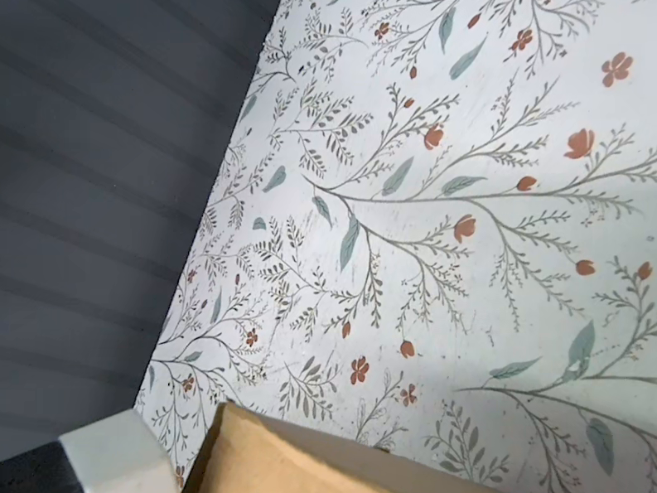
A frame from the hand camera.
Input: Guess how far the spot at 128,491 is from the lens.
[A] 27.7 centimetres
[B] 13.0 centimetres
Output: B
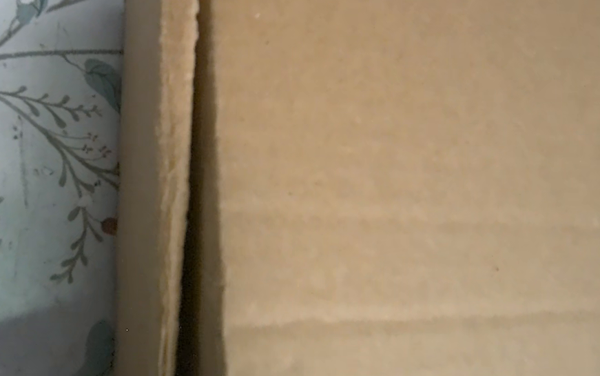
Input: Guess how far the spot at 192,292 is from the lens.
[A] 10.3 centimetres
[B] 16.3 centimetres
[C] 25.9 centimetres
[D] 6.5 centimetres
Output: A
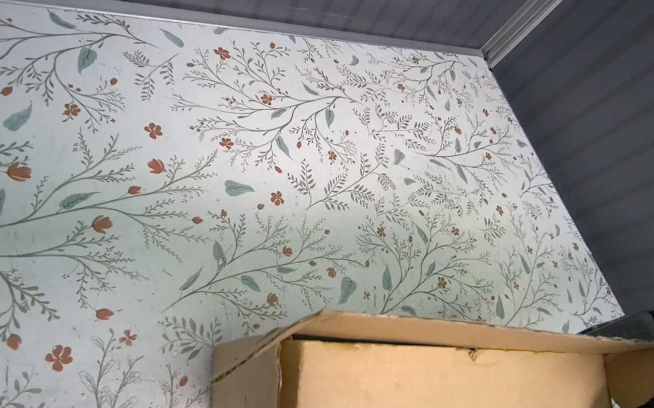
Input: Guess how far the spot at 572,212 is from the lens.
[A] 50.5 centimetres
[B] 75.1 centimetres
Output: B
